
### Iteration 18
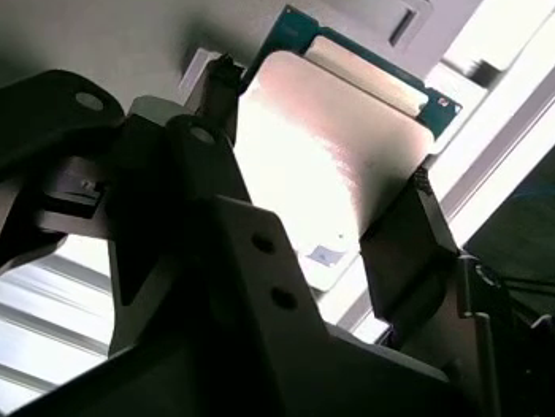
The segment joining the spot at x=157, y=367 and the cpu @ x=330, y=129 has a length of 8.1 cm.

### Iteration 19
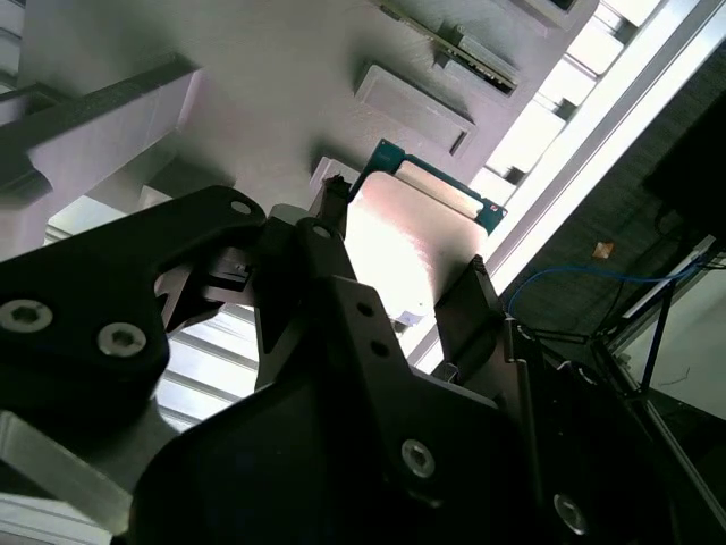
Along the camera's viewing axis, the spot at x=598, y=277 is 124.0 cm out.
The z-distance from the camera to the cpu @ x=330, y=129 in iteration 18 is 14.0 cm.
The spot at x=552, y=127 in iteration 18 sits 23.7 cm from the camera.
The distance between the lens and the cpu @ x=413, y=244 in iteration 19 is 14.2 cm.
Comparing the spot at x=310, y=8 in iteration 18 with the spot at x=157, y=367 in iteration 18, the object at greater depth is the spot at x=310, y=8 in iteration 18.
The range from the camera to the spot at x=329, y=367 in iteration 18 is 7.5 cm.
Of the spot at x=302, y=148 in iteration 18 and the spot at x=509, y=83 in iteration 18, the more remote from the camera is the spot at x=509, y=83 in iteration 18.
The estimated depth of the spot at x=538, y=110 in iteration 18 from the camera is 23.4 cm.
